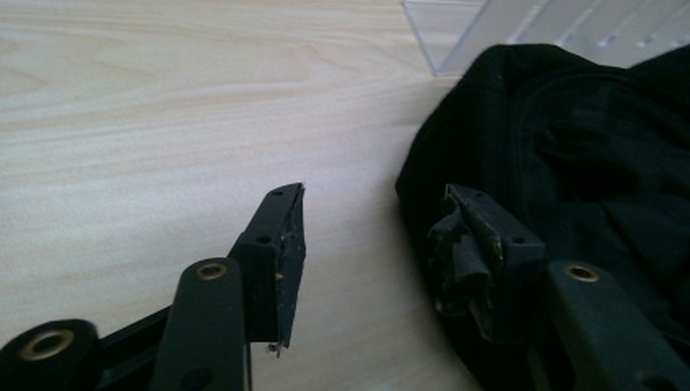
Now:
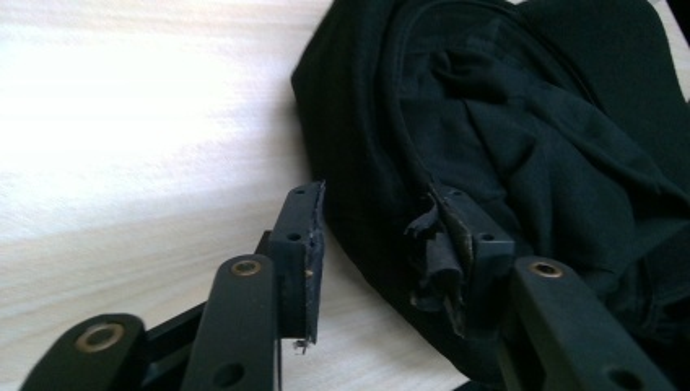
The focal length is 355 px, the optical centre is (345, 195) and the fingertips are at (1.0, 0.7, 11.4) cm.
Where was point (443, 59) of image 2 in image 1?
[548, 138]
